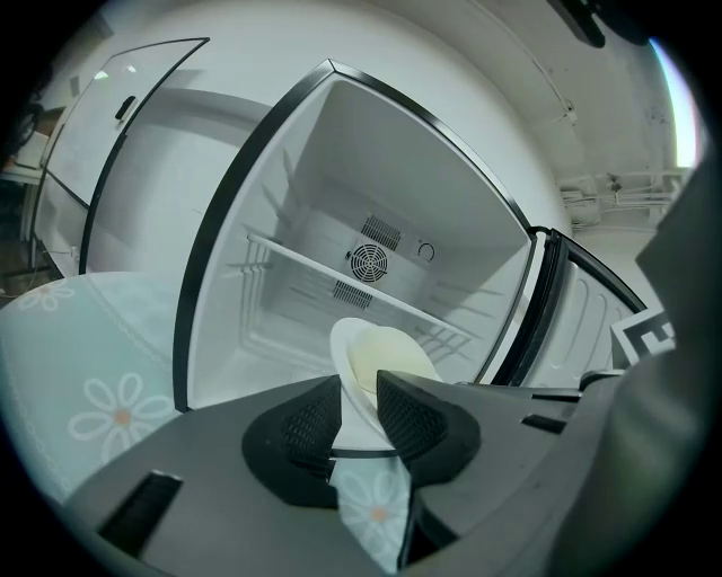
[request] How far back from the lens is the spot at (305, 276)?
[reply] 33.8 cm
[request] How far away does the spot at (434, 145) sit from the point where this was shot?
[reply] 15.8 cm
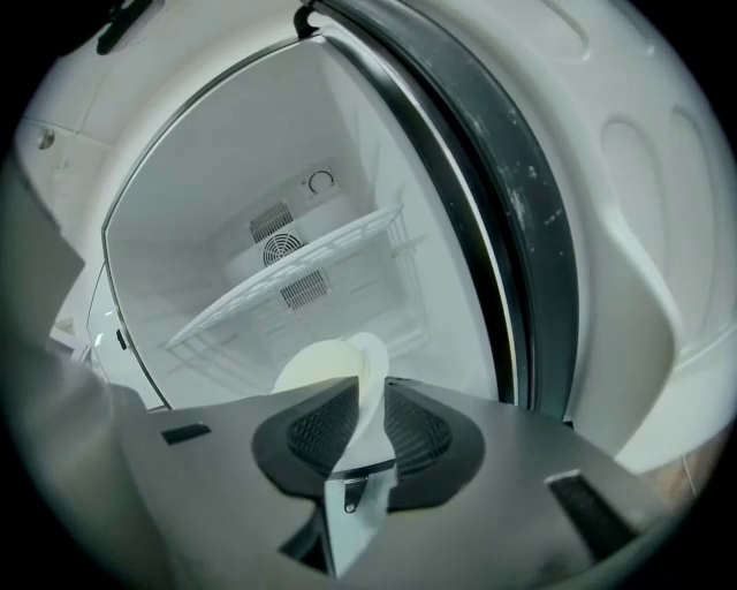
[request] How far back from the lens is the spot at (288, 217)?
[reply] 29.0 cm
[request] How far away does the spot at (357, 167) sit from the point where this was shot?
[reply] 19.4 cm
